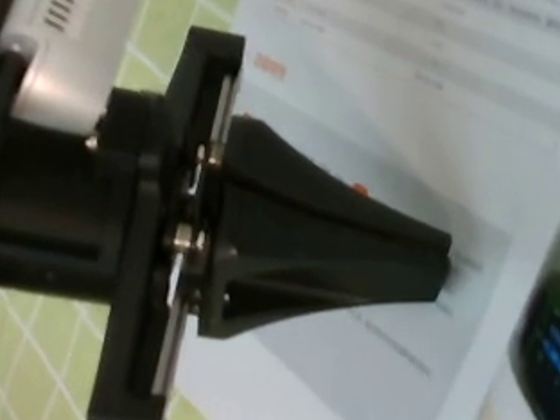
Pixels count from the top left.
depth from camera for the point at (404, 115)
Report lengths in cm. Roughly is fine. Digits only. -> 37
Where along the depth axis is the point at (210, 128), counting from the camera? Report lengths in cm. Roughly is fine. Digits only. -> 34
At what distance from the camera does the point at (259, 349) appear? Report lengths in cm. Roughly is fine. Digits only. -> 41
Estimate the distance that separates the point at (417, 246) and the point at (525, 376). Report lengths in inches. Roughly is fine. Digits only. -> 2
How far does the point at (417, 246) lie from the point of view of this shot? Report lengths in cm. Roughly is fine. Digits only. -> 32
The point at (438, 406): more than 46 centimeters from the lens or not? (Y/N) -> N
